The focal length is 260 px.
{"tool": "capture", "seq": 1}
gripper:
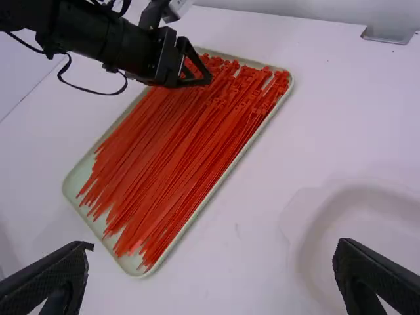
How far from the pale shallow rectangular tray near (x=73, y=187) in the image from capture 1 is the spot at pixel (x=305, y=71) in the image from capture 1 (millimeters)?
439

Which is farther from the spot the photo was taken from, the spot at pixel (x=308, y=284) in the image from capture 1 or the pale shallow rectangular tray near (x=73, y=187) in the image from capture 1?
pale shallow rectangular tray near (x=73, y=187) in the image from capture 1

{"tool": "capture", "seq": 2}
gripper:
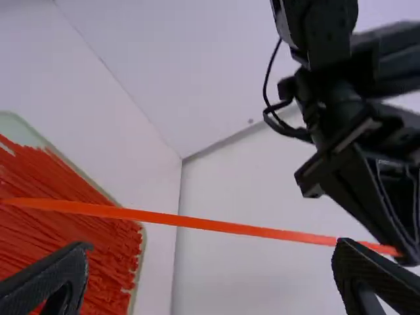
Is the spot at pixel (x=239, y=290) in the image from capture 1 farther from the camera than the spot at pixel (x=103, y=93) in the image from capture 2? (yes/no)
No

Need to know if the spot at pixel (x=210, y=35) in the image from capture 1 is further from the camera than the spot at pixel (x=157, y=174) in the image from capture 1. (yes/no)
Yes

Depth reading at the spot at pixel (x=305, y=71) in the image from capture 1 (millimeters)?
402

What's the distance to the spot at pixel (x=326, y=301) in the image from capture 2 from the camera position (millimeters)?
485

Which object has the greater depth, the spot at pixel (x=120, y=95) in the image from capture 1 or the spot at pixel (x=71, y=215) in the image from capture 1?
spot at pixel (x=120, y=95) in the image from capture 1

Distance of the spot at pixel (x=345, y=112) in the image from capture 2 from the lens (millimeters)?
221

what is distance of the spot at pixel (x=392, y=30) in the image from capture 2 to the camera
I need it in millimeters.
232

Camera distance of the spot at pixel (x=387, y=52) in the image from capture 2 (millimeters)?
234

